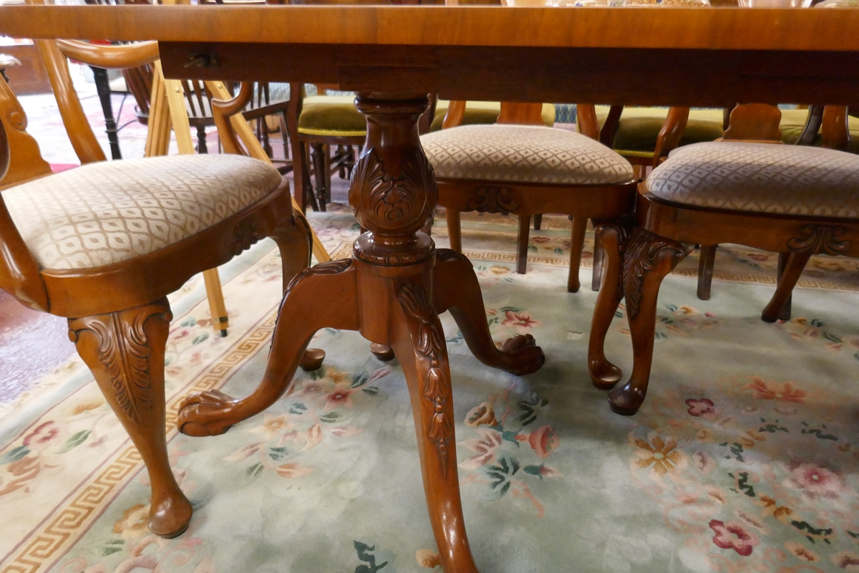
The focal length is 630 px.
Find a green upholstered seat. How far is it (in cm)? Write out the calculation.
Location: (650, 125)
Edge pixels: (600, 128), (721, 124)
Size in the image = sqrt((721 - 600)^2 + (128 - 124)^2) = 121 px
True size: about 42.0 cm
Distance = focal length * true size / size in the image = 630 * 42.0 / 121 = 218.7 cm
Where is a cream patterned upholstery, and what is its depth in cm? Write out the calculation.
Location: (132, 206)
Edge pixels: (18, 229), (278, 175)
Size in the image = sqrt((278 - 18)^2 + (229 - 175)^2) = 266 px
True size: about 38.8 cm
Distance = focal length * true size / size in the image = 630 * 38.8 / 266 = 91.9 cm
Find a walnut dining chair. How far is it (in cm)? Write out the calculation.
Location: (529, 175)
Edge pixels: (428, 157), (634, 192)
Size in the image = sqrt((634 - 428)^2 + (192 - 157)^2) = 209 px
True size: about 42.7 cm
Distance = focal length * true size / size in the image = 630 * 42.7 / 209 = 128.7 cm
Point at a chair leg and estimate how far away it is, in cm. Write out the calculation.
Location: (137, 395)
Edge pixels: (115, 313), (175, 534)
Size in the image = sqrt((175 - 115)^2 + (534 - 313)^2) = 229 px
True size: about 32.9 cm
Distance = focal length * true size / size in the image = 630 * 32.9 / 229 = 90.5 cm
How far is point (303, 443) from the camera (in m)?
1.230
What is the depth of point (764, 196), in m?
1.086
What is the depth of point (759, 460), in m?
1.204
